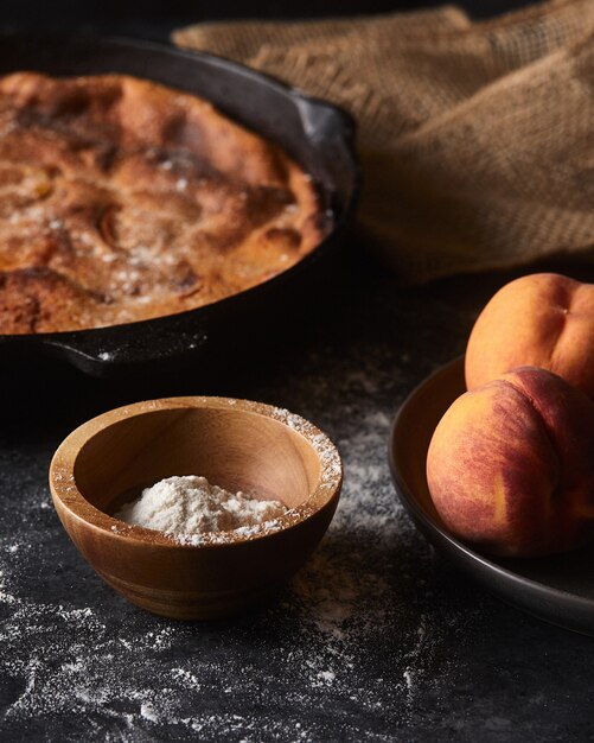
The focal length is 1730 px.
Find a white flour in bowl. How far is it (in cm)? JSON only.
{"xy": [197, 508], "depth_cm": 67.2}
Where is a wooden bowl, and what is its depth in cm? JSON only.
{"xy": [211, 456], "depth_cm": 72.7}
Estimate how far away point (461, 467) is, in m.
0.68
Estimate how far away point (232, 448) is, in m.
0.72
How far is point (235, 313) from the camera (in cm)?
79.8
